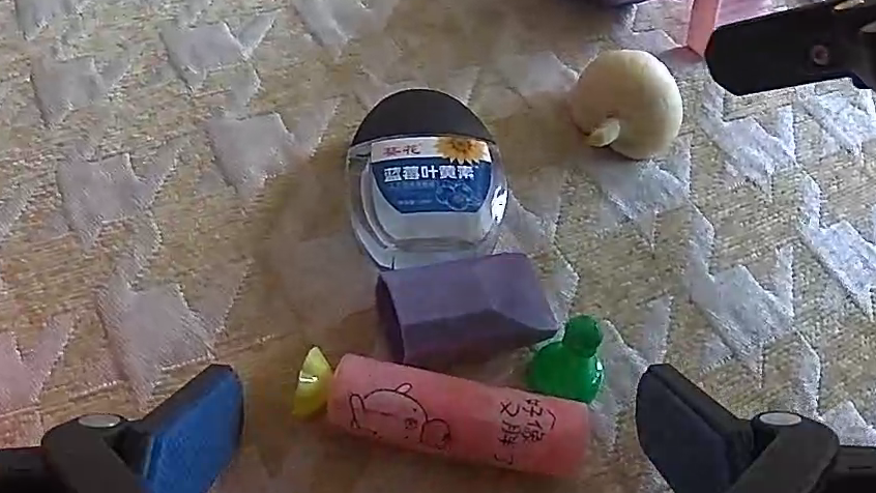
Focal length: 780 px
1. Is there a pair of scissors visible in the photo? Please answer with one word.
No
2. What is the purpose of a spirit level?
A spirit level is used to check whether a surface is perfectly horizontal or vertical.
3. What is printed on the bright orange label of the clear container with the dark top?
The label is not orange but blue and white, and it bears Chinese characters and a yellow flower.
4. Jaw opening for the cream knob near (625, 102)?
31 millimetres
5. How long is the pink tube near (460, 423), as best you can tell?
59 millimetres
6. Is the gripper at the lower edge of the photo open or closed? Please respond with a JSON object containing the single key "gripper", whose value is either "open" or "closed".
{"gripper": "open"}
